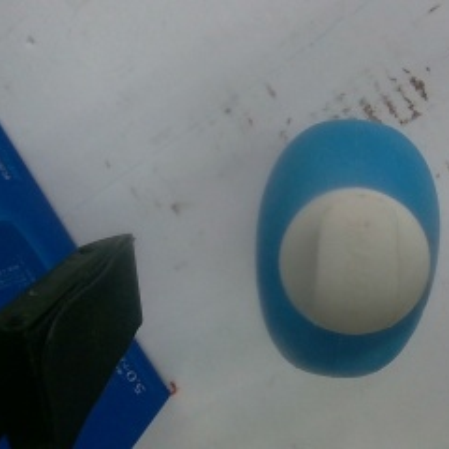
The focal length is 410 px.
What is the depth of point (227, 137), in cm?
27.7
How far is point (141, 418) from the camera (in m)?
0.262
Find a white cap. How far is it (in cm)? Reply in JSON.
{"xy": [356, 259], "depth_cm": 8.3}
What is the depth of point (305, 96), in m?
0.268
